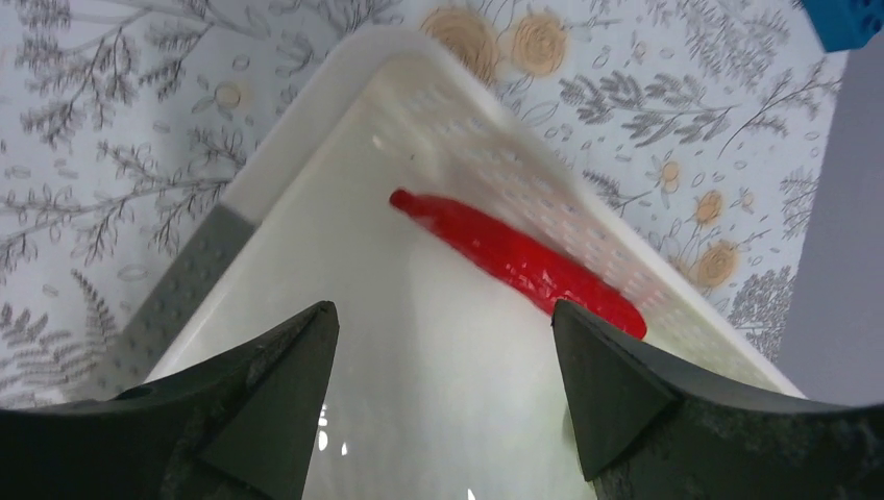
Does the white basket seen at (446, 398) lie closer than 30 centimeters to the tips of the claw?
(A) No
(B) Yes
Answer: B
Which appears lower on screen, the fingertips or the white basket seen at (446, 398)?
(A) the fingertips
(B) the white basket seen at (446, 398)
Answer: B
